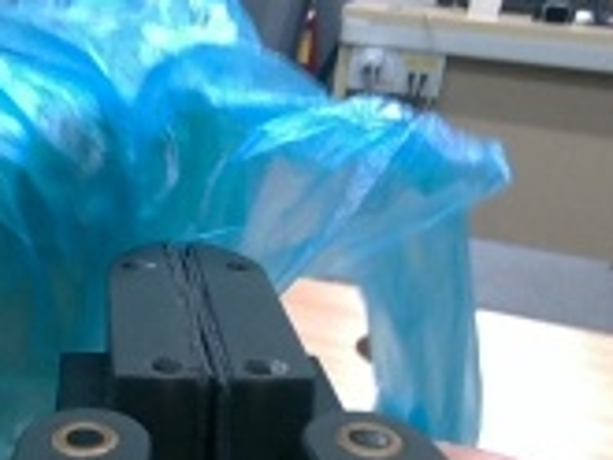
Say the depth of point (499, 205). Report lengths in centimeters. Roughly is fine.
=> 166 cm.
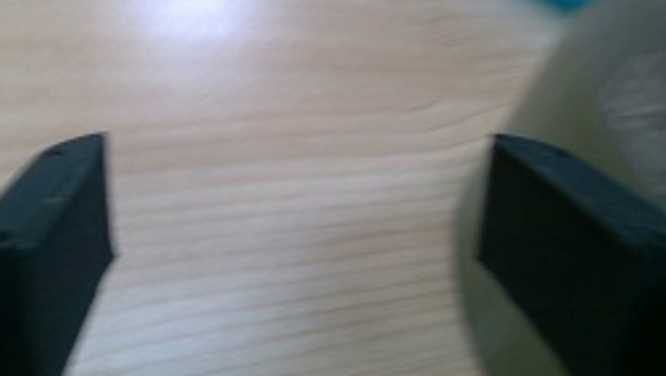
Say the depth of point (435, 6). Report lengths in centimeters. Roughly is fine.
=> 26 cm.
